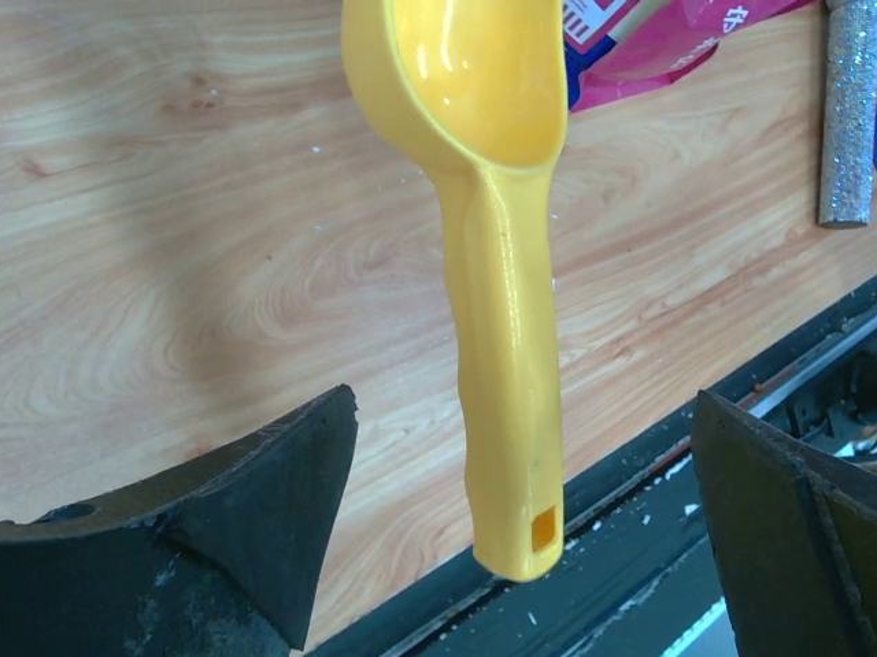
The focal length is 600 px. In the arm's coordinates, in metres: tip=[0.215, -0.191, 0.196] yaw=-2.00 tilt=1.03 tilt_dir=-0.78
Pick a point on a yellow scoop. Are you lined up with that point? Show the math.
Yellow scoop: at (454, 65)
Where the gripper would land, going straight down: (521, 403)
Error right in the image ≈ -0.018 m
Error up in the image ≈ 0.084 m
Image right, in the arm's axes = (cos(yaw), sin(yaw)) = (cos(-2.00), sin(-2.00)) = (-0.416, -0.909)
Image up, in the arm's axes = (-sin(yaw), cos(yaw)) = (0.909, -0.416)
Move = error right × image right + error up × image up = -0.018 × (-0.416, -0.909) + 0.084 × (0.909, -0.416) = (0.084, -0.019) m
Goal = tip + move = (0.215, -0.191) + (0.084, -0.019) = (0.299, -0.210) m
Distance to move = √(0.084² + (-0.019)²) = 0.086 m
Lined up (within 0.02 m)? 0.086 ≥ 0.02, so no
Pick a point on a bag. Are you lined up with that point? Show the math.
Bag: at (639, 41)
Where the gripper would land, going straight down: (521, 403)
Error right in the image ≈ 0.132 m
Error up in the image ≈ 0.183 m
Image right, in the arm's axes = (cos(yaw), sin(yaw)) = (cos(-2.00), sin(-2.00)) = (-0.416, -0.909)
Image up, in the arm's axes = (-sin(yaw), cos(yaw)) = (0.909, -0.416)
Move = error right × image right + error up × image up = 0.132 × (-0.416, -0.909) + 0.183 × (0.909, -0.416) = (0.111, -0.196) m
Goal = tip + move = (0.215, -0.191) + (0.111, -0.196) = (0.326, -0.387) m
Distance to move = √(0.111² + (-0.196)²) = 0.225 m
Lined up (within 0.02 m)? 0.225 ≥ 0.02, so no
